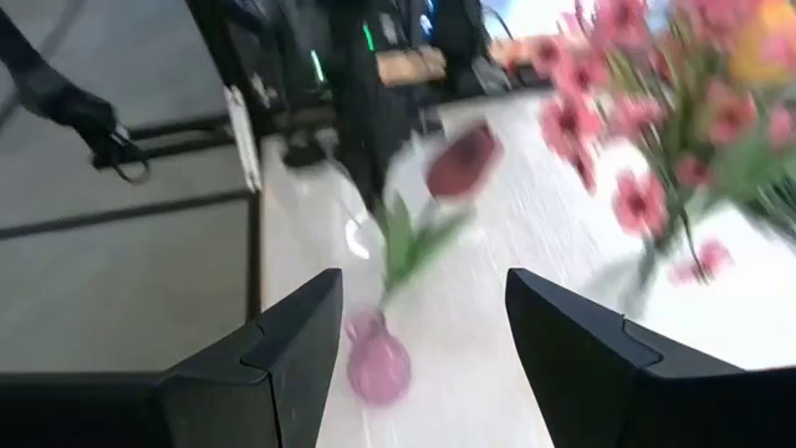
wrist-cam end effector alignment to the pink vase (centimeters; count left and down as positive) ... +2.8, +22.4
wrist-cam end effector alignment to the yellow tulip (centimeters; use signs: + is left and down) ... -19.6, -5.6
